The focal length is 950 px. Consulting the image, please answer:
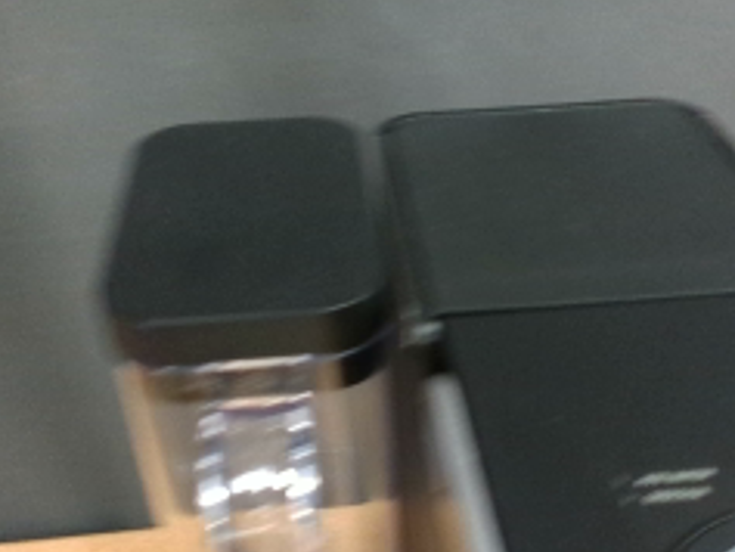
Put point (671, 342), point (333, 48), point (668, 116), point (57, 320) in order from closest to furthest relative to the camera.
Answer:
point (671, 342), point (668, 116), point (333, 48), point (57, 320)

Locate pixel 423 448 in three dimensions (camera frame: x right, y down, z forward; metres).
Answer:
(0.014, 0.044, 0.240)

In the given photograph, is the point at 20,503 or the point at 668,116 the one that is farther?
the point at 20,503

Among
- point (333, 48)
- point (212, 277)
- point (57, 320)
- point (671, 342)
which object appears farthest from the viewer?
point (57, 320)

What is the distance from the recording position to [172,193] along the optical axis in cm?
29.7

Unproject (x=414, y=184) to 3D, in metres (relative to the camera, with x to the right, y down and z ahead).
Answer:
(0.015, -0.029, 0.298)

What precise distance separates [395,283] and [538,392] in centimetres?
6.2

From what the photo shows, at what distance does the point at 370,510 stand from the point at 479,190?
10.3 cm

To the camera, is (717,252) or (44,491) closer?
(717,252)

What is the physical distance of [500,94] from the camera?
19.16 inches

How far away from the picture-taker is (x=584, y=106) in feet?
1.123

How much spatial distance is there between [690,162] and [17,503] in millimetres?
453

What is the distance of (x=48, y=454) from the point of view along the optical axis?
0.566 m

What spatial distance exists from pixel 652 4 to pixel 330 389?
328mm

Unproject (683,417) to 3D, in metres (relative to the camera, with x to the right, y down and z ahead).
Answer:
(0.069, 0.031, 0.204)

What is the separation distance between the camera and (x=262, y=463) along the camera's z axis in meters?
0.252

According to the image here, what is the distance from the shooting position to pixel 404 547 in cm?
29.5

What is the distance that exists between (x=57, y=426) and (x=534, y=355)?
40.2 centimetres

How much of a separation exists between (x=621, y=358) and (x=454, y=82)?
280 mm

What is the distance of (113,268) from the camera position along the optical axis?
0.264 m

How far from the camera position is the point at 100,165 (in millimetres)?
482

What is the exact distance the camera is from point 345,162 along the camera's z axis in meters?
0.311

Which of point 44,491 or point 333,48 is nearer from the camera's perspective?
point 333,48
